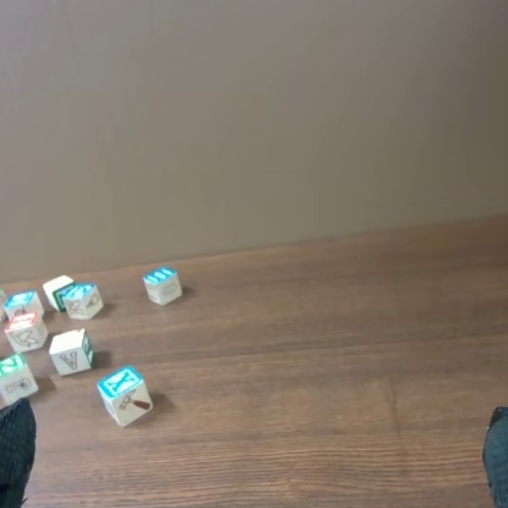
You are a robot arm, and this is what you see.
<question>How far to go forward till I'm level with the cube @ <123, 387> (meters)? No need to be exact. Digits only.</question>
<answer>0.21</answer>
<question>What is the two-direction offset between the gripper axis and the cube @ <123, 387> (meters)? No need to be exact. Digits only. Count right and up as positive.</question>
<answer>[-0.11, -0.17]</answer>
